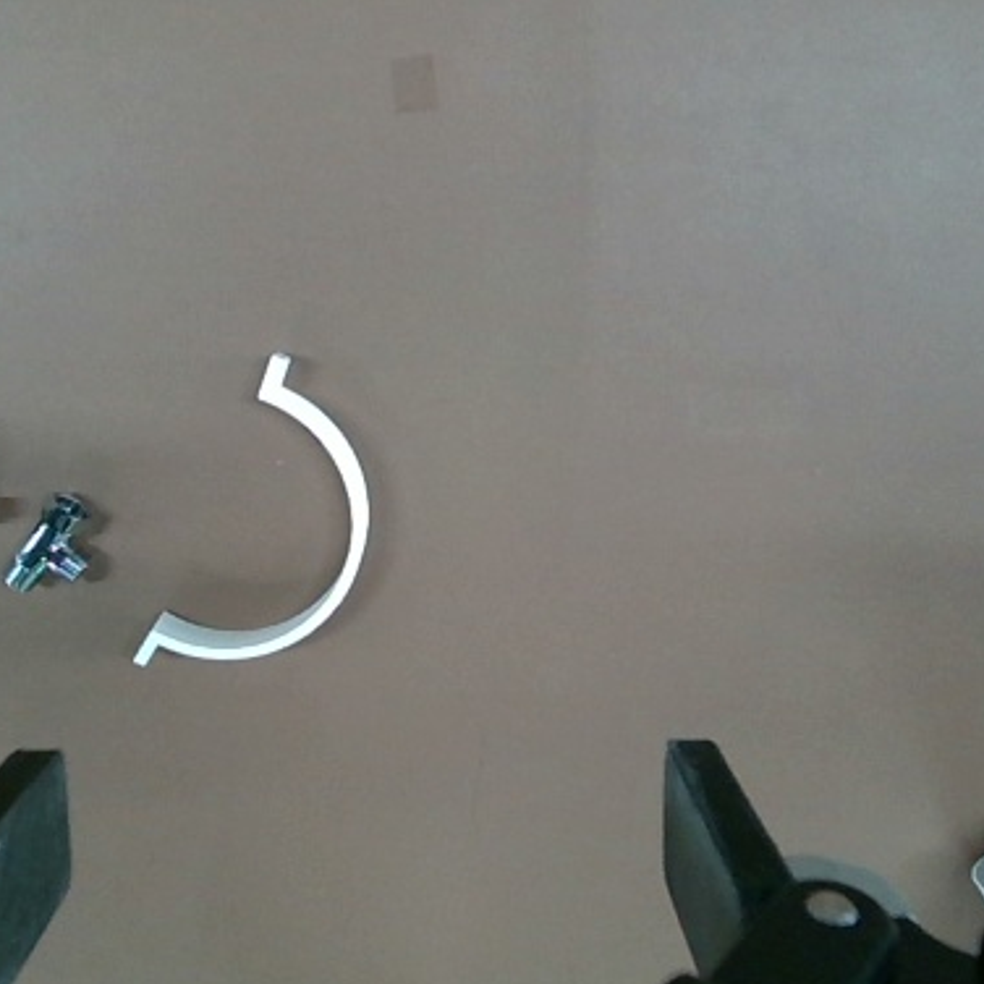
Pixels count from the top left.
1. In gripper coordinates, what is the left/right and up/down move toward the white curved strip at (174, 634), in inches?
5.5 in left and 4.5 in down
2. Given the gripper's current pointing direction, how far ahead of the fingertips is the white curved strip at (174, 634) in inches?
15.9 in
